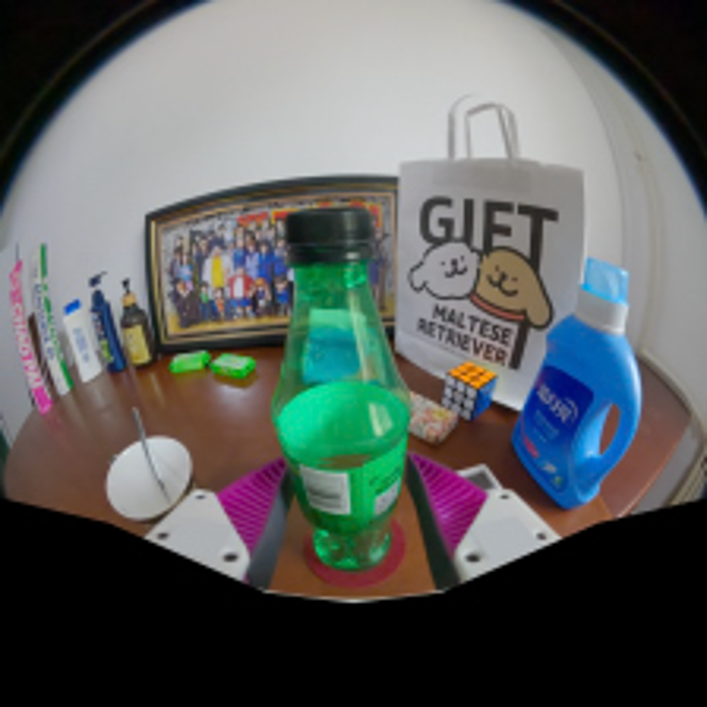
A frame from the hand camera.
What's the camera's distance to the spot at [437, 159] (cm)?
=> 32.6 cm.
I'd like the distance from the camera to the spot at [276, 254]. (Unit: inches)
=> 21.0 in.
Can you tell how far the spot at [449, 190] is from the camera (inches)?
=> 13.2 in.
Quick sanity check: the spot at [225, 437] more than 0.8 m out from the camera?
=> No.
